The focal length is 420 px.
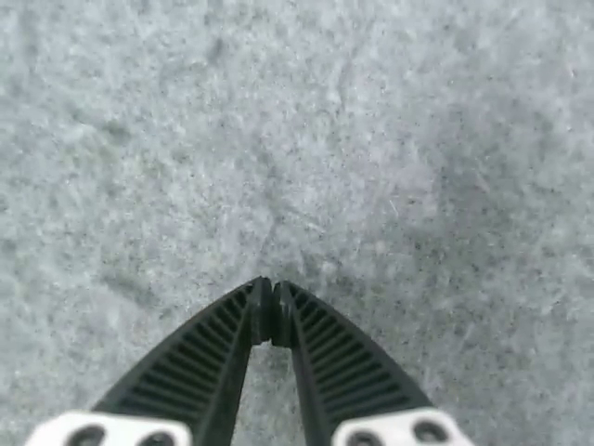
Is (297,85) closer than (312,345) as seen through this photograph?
No

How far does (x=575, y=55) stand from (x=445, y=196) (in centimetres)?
7.6

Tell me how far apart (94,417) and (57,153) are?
93 mm

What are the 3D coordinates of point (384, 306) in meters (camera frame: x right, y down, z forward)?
(0.027, 0.028, 0.141)

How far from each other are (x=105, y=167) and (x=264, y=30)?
71mm

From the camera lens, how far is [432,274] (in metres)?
0.144

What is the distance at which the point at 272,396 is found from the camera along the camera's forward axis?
0.443 ft

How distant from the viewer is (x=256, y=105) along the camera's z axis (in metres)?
0.143

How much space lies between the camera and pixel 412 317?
142 mm

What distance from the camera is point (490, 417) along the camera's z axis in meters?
0.142

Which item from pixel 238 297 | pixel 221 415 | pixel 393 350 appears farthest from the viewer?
pixel 393 350

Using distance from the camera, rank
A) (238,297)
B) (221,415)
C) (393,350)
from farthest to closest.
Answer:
1. (393,350)
2. (238,297)
3. (221,415)

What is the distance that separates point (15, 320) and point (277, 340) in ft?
0.268

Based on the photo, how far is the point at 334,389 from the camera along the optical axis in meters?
0.087

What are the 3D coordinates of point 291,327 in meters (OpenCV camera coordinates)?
(-0.004, 0.028, 0.113)

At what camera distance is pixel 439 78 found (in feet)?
0.494

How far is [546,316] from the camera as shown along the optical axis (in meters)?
0.147

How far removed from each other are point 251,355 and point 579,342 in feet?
0.376

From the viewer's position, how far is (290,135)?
0.143 m

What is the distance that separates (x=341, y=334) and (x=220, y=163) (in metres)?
0.070

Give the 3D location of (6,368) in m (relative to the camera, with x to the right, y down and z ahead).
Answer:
(-0.092, 0.044, 0.128)

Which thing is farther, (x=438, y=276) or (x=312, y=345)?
(x=438, y=276)
